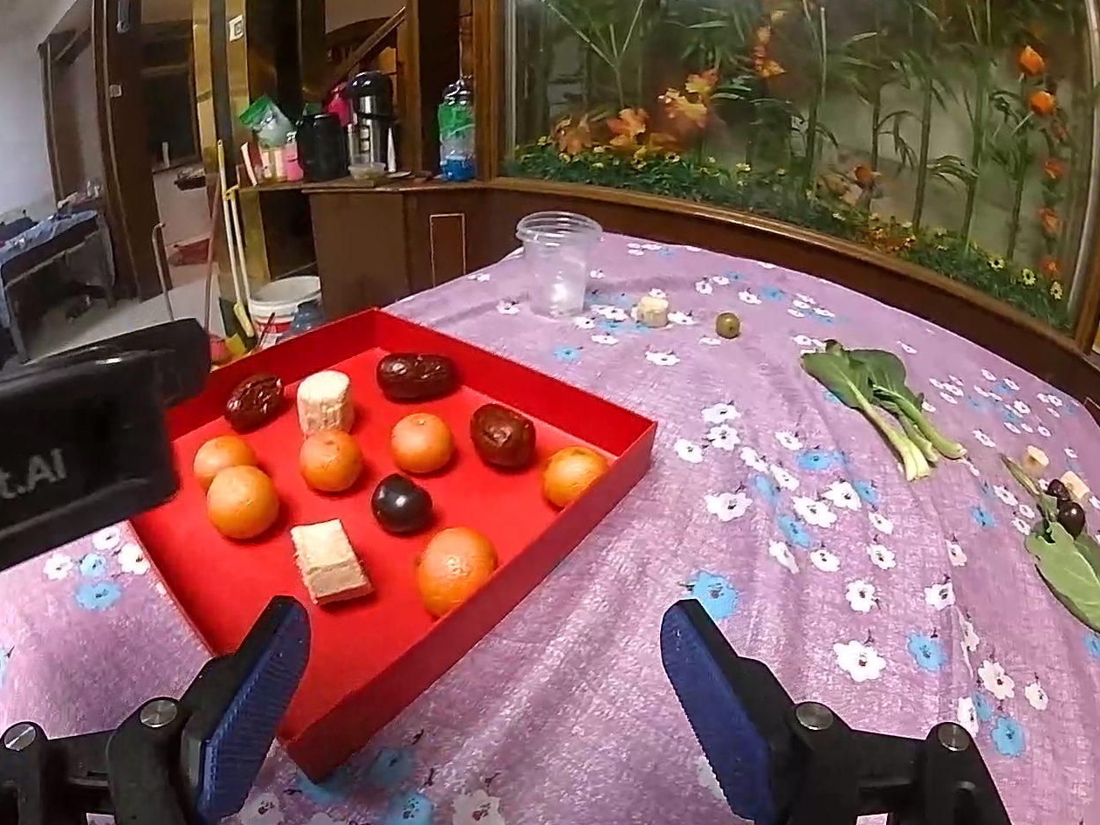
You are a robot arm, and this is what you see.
[request] In a largest-first ranking, would it be wrong to place the dark round fruit at (402,504) ahead of the tray at (367,654)? Return JSON.
[reply] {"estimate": "yes"}
[request] Suppose you set the tray at (367,654) and the dark round fruit at (402,504) one over the other. Which one could fully conceal the other beneath it, the tray at (367,654) or the dark round fruit at (402,504)? Return JSON.
[reply] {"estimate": "the tray"}
